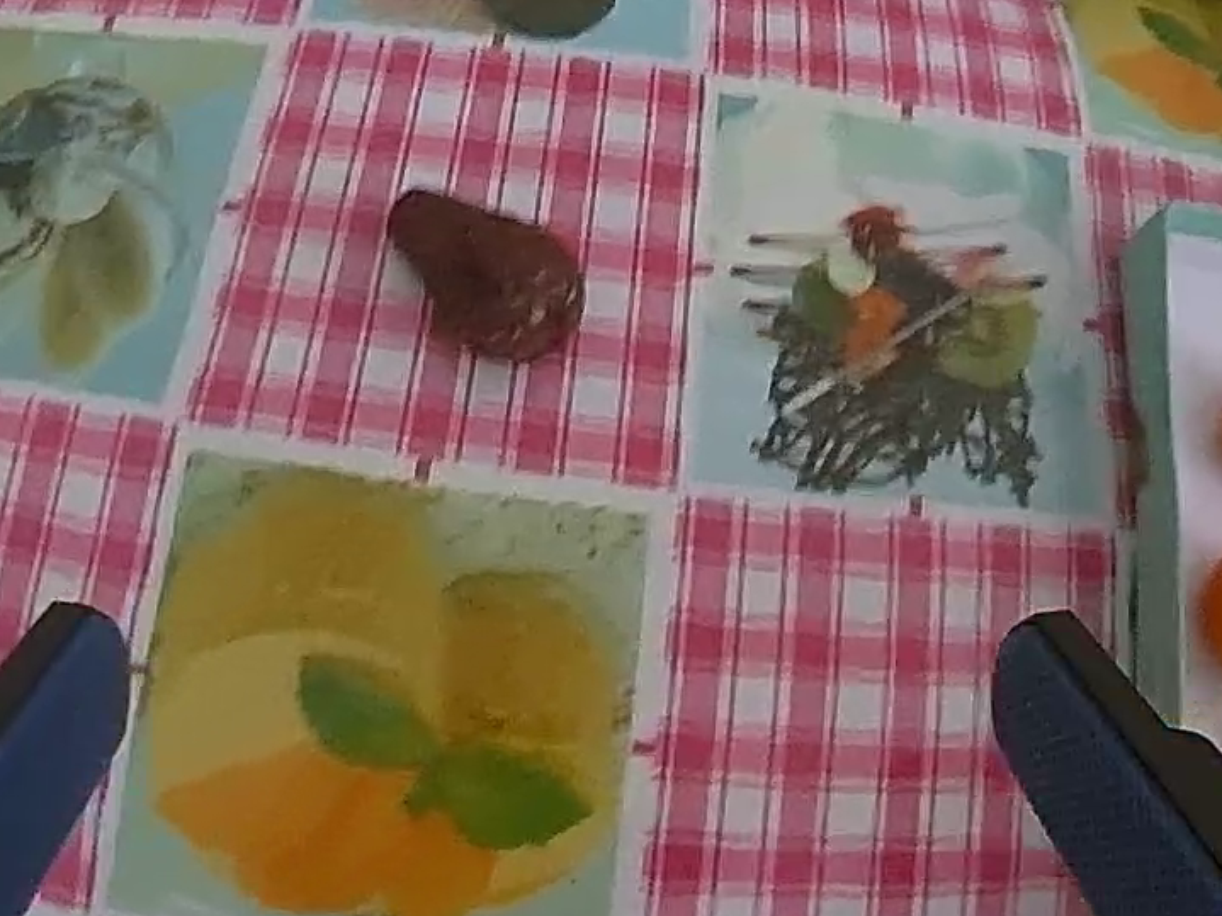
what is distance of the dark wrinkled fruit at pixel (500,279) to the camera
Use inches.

9.4 inches

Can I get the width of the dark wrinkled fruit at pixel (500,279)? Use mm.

32 millimeters

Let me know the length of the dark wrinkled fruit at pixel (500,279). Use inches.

1.9 inches

